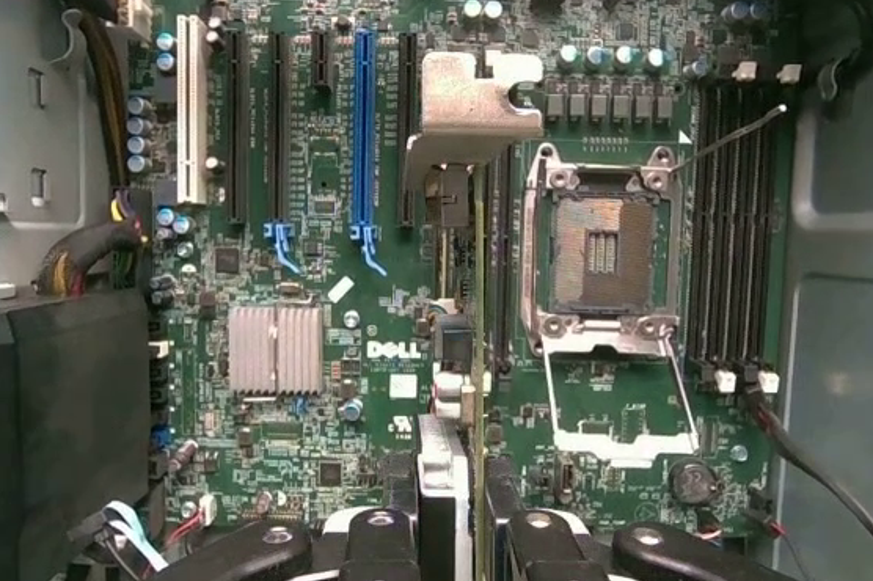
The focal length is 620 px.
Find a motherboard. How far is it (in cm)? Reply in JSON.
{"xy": [324, 313], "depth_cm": 30.4}
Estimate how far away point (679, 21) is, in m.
0.29
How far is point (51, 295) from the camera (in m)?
0.23
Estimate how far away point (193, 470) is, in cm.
31.0
